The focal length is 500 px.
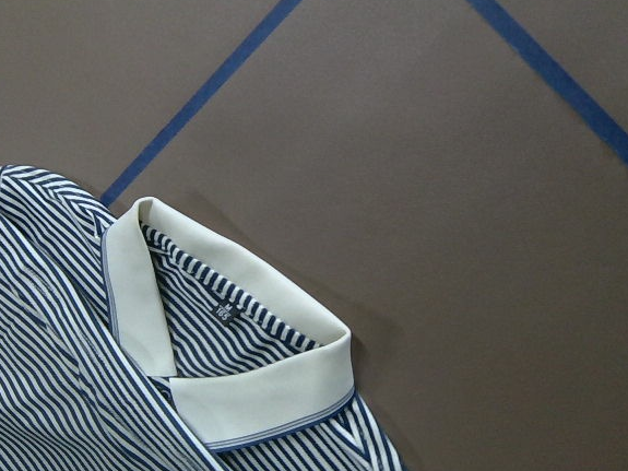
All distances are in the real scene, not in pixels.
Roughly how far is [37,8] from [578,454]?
451 millimetres

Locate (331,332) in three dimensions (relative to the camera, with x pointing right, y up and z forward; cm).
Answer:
(1.0, -5.4, 28.3)

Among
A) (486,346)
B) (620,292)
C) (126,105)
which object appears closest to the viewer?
(620,292)

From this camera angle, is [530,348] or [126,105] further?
[126,105]

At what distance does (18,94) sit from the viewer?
0.374m

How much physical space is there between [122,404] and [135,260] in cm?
8.7

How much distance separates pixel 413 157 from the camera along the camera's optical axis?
28.0 cm

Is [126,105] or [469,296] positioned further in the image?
[126,105]

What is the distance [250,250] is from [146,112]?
0.395ft

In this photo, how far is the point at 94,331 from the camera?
1.022 ft

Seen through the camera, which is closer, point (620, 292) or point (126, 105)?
point (620, 292)

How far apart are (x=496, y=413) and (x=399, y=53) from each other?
0.663 ft

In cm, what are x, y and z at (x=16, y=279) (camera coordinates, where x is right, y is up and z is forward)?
(-19.5, -2.9, 32.9)

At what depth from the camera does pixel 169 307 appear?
0.312 meters

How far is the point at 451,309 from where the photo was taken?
0.908ft

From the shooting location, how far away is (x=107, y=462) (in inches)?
12.50

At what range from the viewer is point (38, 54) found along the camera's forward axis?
14.42 inches

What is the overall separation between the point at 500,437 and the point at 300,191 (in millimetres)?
173

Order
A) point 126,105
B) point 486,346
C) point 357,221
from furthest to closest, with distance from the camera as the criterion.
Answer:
point 126,105
point 357,221
point 486,346

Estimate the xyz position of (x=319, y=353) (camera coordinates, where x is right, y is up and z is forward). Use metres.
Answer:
(0.003, -0.065, 0.280)

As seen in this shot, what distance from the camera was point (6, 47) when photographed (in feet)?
1.237

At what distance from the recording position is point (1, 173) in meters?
0.349
